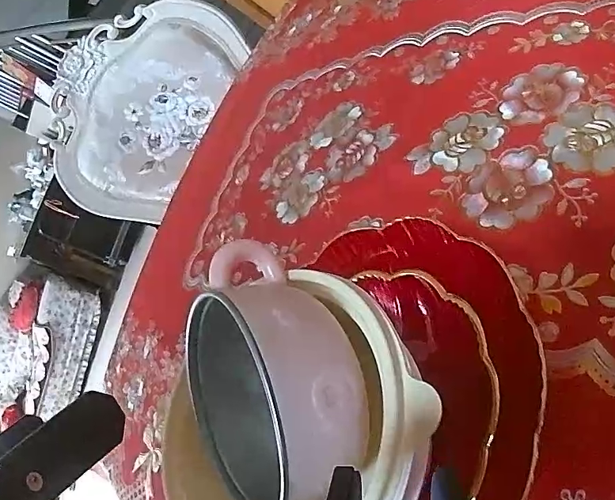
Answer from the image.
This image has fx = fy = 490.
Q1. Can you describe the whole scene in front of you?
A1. I see a table covered in a red cloth with a shiny floral pattern. On it are glossy red scalloped plates with gold edges, along with a cream-colored bowl and a pink vessel with a metallic interior. Behind the table there is an ornate silvery tray with a floral design, and dark gripper parts show at the edge of the view.

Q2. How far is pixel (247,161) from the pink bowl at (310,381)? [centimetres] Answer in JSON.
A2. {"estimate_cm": 42.3}

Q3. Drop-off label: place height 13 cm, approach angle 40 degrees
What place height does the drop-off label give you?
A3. 13 cm

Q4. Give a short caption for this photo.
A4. Stacked dishes on a red floral tablecloth

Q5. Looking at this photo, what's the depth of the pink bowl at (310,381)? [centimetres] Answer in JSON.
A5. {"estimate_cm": 16.1}

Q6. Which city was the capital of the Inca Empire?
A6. Cusco

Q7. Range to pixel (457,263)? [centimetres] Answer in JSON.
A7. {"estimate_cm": 21.7}

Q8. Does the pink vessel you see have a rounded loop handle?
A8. Yes, it does.

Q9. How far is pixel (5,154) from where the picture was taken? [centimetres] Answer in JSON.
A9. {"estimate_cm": 348.1}

